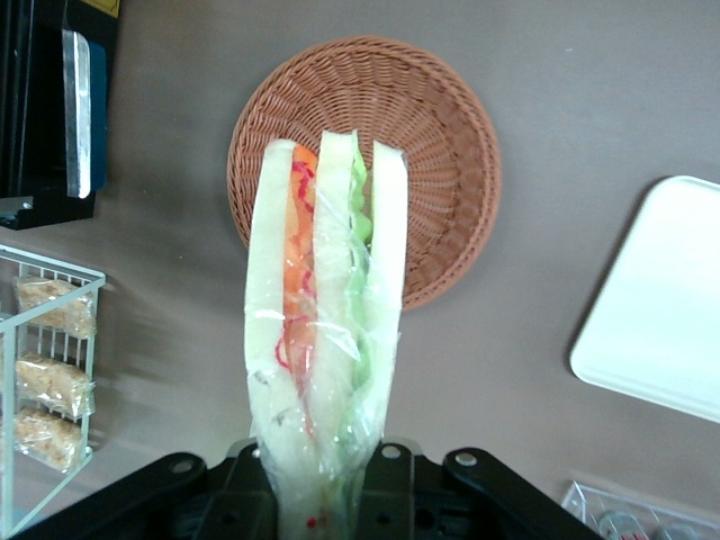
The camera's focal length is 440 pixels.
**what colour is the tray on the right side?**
The tray on the right is white.

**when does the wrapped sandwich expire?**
I can't tell its expiry date from the photo.

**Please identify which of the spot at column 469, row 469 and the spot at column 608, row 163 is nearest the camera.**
The spot at column 469, row 469

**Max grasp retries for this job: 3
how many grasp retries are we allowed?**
3 retries

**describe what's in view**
A wrapped sandwich is held by a black gripper over a grey surface, with a round wicker basket behind it, a pale tray on the right, and a wire rack of wrapped items on the left.

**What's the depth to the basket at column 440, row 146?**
482 millimeters

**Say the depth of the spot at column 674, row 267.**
505 millimeters

